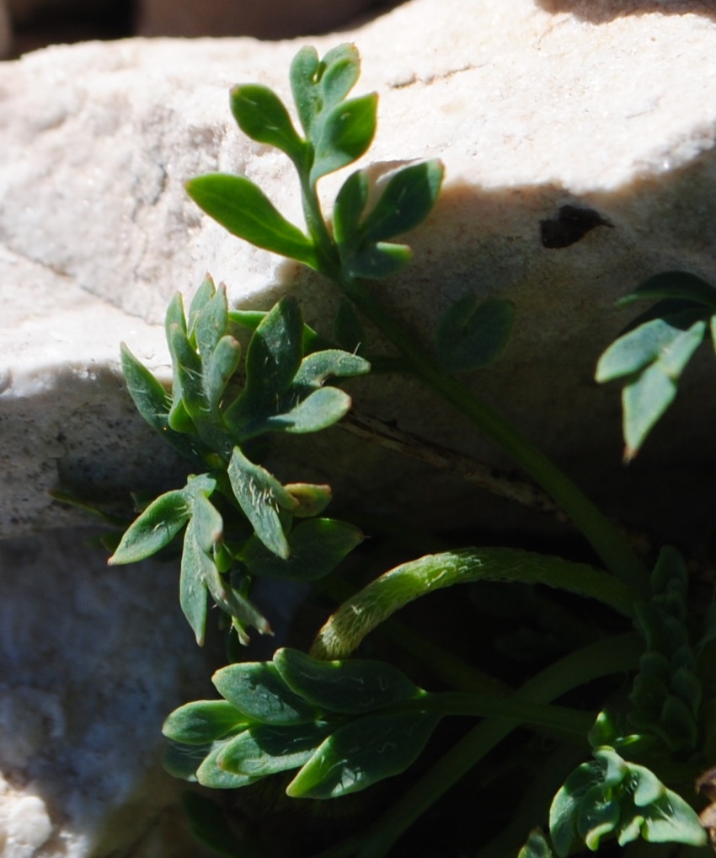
| estimated depth of the leafy sprig @ 231,473 | 12.1 centimetres. |
| distance camera to the plant stem @ 511,446 | 13.4 centimetres. |
| camera depth of the green leaf @ 364,753 | 12.5 centimetres. |
| the sunlit leaf @ 344,682 depth | 12.6 centimetres. |
| distance the green leaf @ 364,753 to the plant stem @ 511,446 | 3.1 centimetres. |
